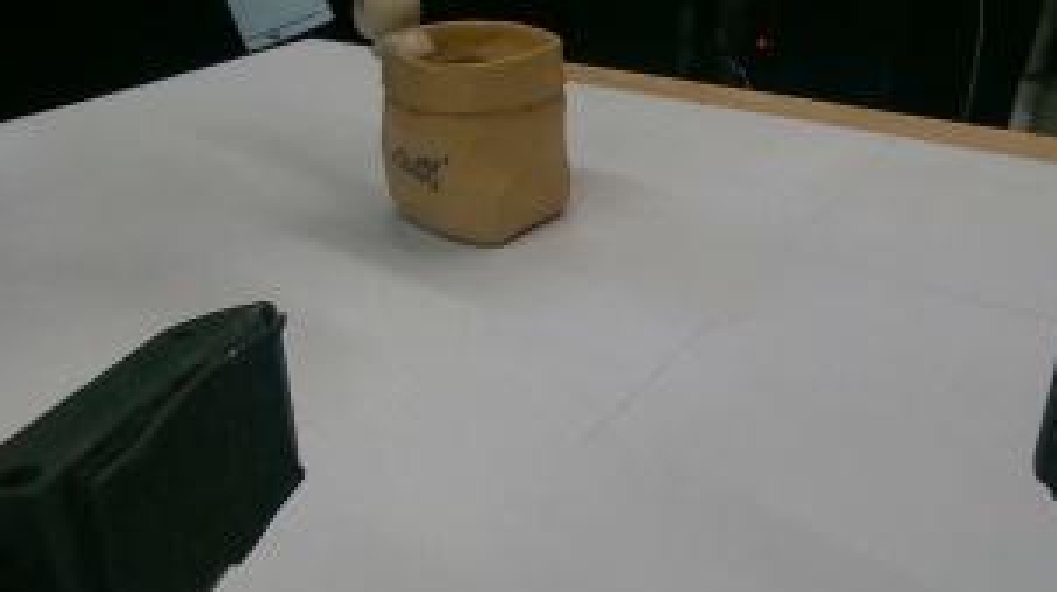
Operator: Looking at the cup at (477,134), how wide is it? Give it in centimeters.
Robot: 7.6 cm
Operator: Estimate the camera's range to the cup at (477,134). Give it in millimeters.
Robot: 295 mm
